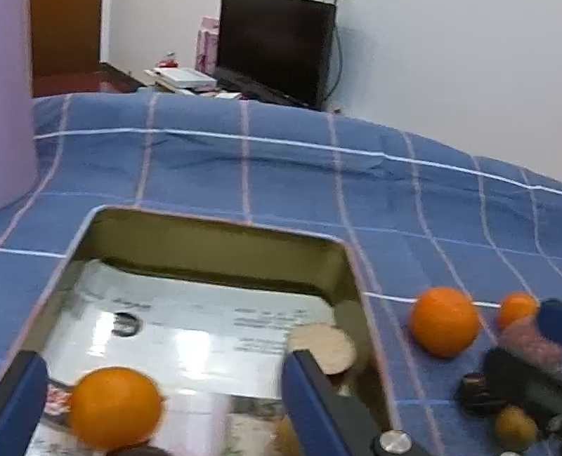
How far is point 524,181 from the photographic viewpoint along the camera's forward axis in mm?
470

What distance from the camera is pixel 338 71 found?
5.575ft

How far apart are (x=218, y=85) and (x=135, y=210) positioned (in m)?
1.965

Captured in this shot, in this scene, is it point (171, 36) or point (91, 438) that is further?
point (171, 36)

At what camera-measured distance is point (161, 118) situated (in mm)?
385

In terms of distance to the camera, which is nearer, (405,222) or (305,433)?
(305,433)

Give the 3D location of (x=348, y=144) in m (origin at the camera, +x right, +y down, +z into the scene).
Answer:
(0.069, -0.082, 0.420)

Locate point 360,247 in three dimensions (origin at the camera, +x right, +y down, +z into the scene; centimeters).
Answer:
(6.5, 1.5, 34.6)

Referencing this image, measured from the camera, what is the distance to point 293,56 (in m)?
1.682

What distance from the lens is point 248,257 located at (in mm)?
254

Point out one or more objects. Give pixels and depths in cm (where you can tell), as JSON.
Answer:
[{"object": "yellowish fruit", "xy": [288, 438]}, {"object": "smooth orange", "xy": [116, 407], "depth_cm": 13.9}, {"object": "metal tray", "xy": [346, 270], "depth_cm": 23.8}]

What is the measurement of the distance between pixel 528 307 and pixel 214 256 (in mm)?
235

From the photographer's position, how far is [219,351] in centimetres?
21.6

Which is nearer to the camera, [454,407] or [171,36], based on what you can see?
[454,407]

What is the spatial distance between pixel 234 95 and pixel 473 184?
165.6cm

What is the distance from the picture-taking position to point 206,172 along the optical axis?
1.239ft

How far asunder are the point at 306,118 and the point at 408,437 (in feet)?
1.227

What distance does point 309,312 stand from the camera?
25.6 centimetres
